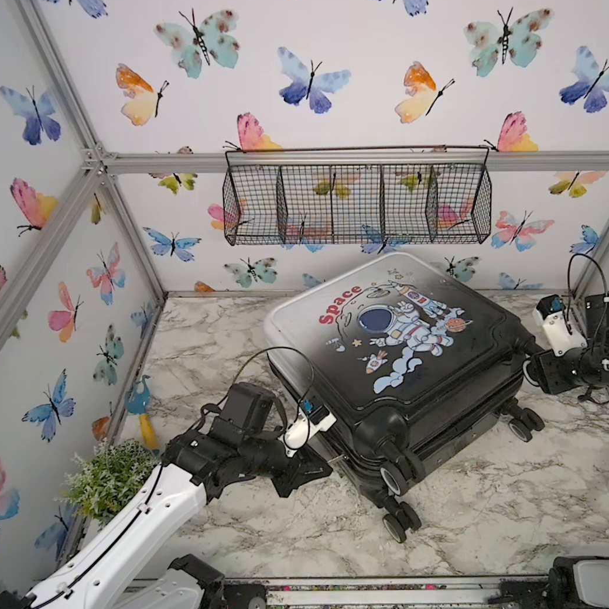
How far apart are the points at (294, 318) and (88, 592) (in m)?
0.545
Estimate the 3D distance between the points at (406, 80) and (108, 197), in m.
0.692
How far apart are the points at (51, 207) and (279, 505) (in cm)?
71.5
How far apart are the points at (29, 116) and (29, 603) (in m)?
0.789
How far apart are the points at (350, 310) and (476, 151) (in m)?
0.448
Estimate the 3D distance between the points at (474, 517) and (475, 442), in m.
0.143
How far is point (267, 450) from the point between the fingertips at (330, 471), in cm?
13.9
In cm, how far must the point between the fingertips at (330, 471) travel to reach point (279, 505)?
19.8
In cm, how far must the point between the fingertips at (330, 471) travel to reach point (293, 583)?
22.7
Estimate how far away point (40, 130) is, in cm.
81.4
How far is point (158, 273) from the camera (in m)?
1.214
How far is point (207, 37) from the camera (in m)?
0.801
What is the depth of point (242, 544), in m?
0.824
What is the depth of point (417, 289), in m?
0.890
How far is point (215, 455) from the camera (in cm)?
54.5
